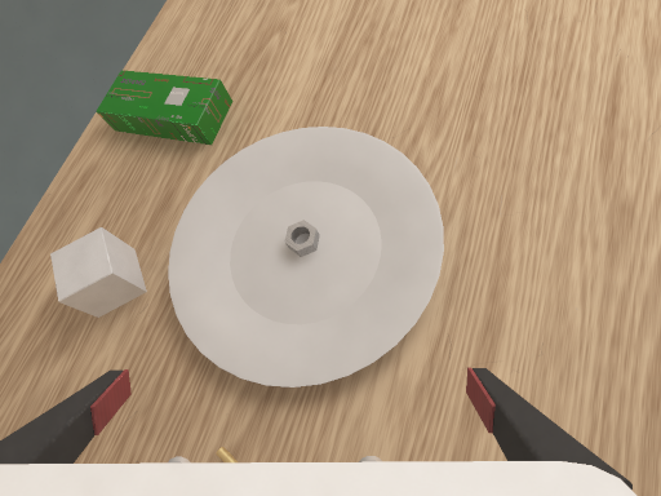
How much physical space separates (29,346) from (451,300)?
0.38 meters

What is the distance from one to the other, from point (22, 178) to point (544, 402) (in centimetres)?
179.4

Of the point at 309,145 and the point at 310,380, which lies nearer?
the point at 310,380

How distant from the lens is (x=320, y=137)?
411 mm

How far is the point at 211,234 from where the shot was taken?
15.71 inches

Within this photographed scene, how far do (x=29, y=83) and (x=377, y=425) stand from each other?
208.4 centimetres

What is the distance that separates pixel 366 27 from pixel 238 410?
0.41 m

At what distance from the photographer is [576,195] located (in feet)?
1.16

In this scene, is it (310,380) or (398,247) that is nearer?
(310,380)

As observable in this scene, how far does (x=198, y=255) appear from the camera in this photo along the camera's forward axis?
0.39m

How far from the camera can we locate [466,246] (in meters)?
0.36

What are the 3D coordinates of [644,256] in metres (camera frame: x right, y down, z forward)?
(0.235, 0.006, 0.324)

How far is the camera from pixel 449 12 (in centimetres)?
46.7

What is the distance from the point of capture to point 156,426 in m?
0.35

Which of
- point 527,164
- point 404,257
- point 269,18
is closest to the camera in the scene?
point 404,257

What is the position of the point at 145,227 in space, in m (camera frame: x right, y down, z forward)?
(-0.184, -0.020, 0.431)

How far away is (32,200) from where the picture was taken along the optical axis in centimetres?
149.0
